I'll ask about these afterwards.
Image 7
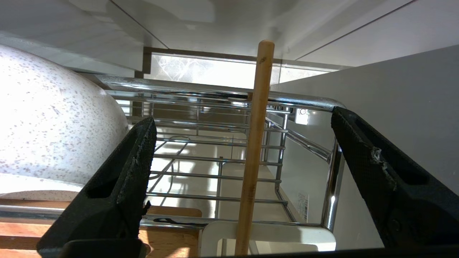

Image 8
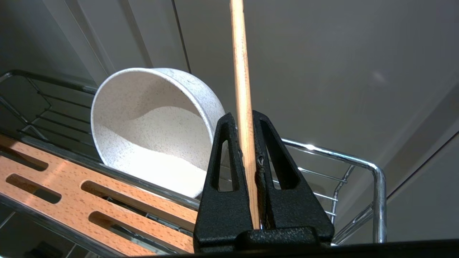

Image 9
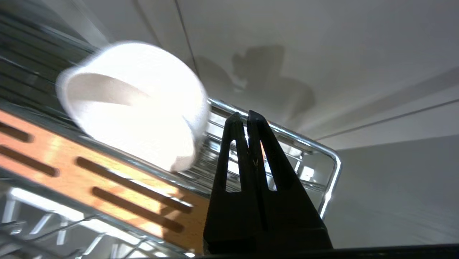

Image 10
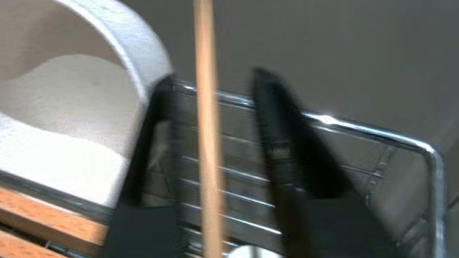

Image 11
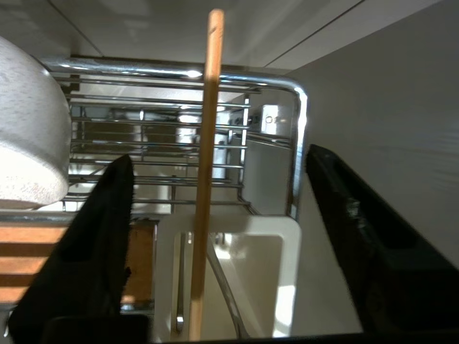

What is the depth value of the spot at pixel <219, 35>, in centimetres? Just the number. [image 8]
27.4
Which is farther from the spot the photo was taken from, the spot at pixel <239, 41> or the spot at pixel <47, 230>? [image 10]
spot at pixel <239, 41>
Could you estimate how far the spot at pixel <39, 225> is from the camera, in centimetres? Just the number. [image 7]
13.8
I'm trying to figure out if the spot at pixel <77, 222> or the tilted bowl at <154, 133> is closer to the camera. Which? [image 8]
spot at pixel <77, 222>
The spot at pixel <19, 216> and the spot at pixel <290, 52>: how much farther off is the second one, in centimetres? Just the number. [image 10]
15.4
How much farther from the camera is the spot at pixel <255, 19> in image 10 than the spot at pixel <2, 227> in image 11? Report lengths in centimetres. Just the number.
14.3
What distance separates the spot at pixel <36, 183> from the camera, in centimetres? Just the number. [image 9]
20.8
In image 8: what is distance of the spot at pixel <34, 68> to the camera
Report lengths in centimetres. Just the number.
32.4
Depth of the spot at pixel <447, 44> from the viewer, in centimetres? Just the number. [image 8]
19.2
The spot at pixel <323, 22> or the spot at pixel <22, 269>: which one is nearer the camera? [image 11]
spot at pixel <22, 269>
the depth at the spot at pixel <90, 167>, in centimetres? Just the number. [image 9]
20.4
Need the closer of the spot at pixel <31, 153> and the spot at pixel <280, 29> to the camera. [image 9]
spot at pixel <31, 153>
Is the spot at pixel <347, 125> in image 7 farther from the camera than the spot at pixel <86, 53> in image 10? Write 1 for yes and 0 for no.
0
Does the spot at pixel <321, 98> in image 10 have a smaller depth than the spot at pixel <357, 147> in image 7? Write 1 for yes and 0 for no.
0
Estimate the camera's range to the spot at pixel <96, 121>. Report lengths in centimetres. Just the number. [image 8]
20.6
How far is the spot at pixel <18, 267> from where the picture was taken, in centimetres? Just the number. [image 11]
15.7
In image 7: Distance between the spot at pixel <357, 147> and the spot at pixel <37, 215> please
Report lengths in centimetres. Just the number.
17.6
